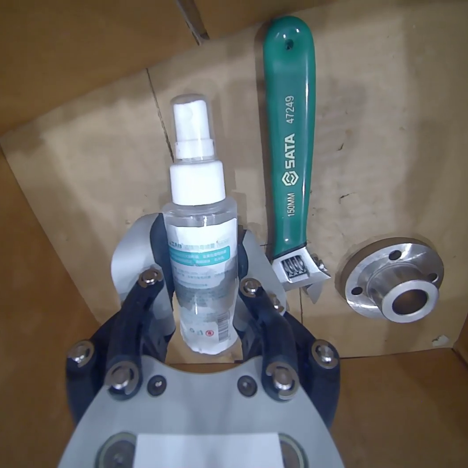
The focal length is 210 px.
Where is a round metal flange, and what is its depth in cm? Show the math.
Position in the image: (391, 280)
Opposite edges: (384, 317), (398, 237)
Apparent size = √((398 - 384)² + (317 - 237)²) = 81 px
Actual size ≈ 4.5 cm
Depth = focal length × actual size / apparent size = 210 × 4.5 / 81 = 11.7 cm
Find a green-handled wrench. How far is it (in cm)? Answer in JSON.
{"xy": [289, 64], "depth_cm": 8.3}
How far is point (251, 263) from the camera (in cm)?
10.5
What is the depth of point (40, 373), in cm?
13.8
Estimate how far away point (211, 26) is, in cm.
7.5
